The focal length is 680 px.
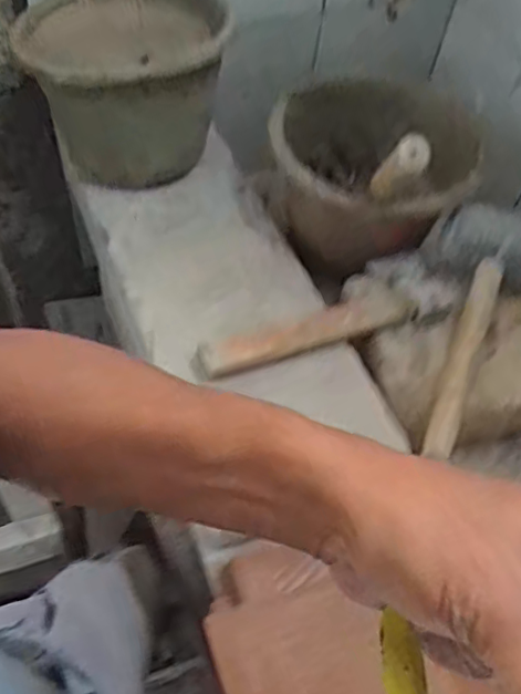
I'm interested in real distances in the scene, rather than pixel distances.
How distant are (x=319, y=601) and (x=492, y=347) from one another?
336 mm

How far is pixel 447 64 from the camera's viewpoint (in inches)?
48.04

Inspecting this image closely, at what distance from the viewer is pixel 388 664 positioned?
0.22 metres

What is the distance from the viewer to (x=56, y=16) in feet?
2.58

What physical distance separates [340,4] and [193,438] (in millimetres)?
968

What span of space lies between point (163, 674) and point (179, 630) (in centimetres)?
9.3

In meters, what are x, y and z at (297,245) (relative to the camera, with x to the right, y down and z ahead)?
(0.040, -0.115, 0.806)

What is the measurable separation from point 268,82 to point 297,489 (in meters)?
0.82

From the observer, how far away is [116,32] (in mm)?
842

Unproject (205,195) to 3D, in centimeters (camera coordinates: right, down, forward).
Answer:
(-7.2, -18.8, 87.7)

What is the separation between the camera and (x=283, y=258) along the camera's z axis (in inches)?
31.88

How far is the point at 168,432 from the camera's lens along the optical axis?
0.27m

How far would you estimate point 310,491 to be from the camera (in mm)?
230

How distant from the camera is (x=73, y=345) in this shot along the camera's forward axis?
12.56 inches

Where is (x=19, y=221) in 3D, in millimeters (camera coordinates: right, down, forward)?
(-403, -203, 1128)

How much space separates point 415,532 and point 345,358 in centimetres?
51.5

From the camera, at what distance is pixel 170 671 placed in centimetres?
130.2

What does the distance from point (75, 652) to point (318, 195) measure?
0.50 metres
